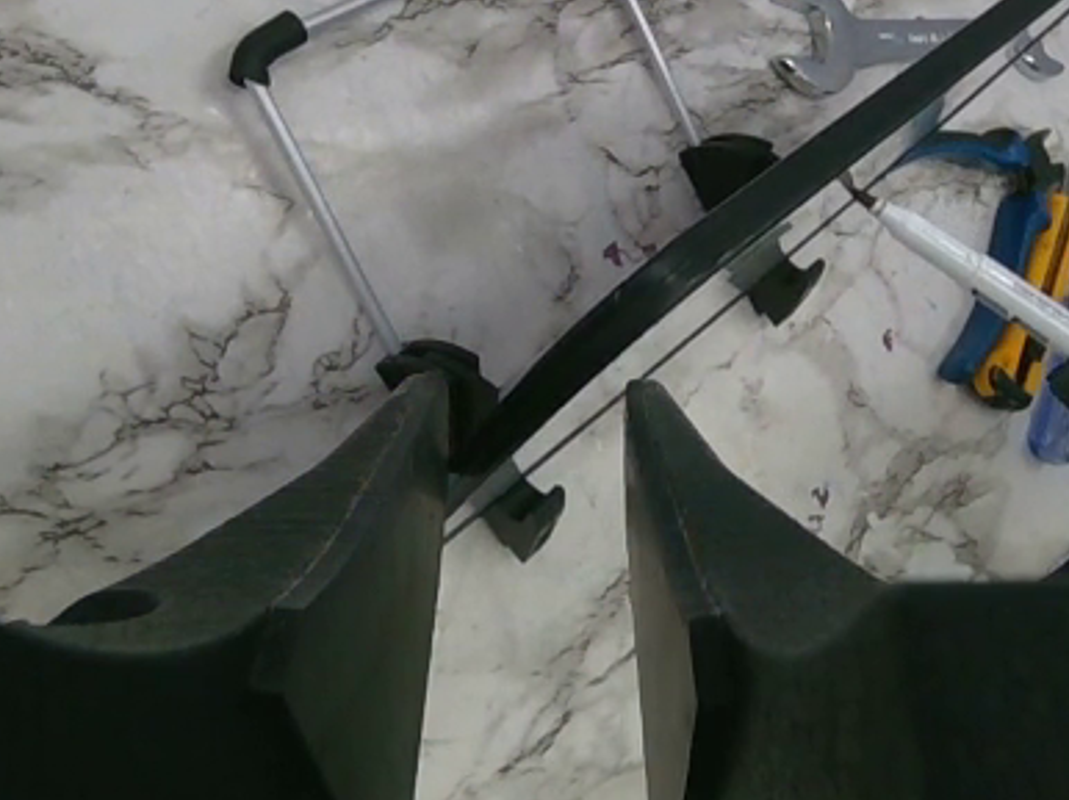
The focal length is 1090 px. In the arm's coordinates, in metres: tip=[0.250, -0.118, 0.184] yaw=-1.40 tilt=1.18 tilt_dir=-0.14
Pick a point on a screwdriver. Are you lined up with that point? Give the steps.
Screwdriver: at (1053, 433)
Spot straight below the gripper: (167, 442)
Error right in the image ~ 0.409 m
Error up in the image ~ 0.015 m
Image right, in the arm's axes = (cos(yaw), sin(yaw)) = (cos(-1.40), sin(-1.40)) = (0.170, -0.985)
Image up, in the arm's axes = (-sin(yaw), cos(yaw)) = (0.985, 0.170)
Move = error right * image right + error up * image up = 0.409 * (0.170, -0.985) + 0.015 * (0.985, 0.170) = (0.084, -0.400) m
New position = tip + move = (0.250, -0.118) + (0.084, -0.400) = (0.334, -0.518) m
Length of the move = sqrt(0.084**2 + (-0.400)**2) = 0.409 m
Lined up (within 0.02 m)? 0.409 >= 0.02, so no
